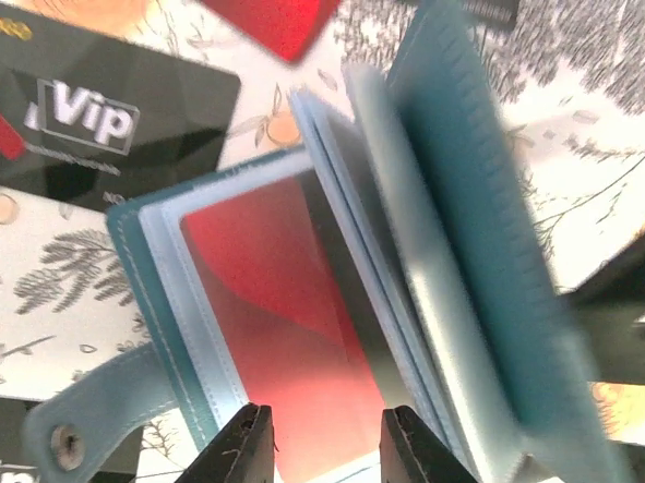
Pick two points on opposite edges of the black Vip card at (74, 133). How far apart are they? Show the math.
Physical size ≈ 5.3 cm
Edge pixels: (55, 199), (104, 36)
Size in pixels = √((104 - 55)² + (199 - 36)²) = 170 px
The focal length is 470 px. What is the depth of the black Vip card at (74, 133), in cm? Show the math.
Distance = focal length · physical size / size in pixels = 470 · 5.3 / 170 = 14.7 cm
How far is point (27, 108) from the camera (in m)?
0.141
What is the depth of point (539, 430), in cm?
9.1
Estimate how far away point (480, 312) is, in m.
0.091
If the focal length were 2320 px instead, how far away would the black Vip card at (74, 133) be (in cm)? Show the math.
Distance = focal length · physical size / size in pixels = 2320 · 5.3 / 170 = 72.3 cm
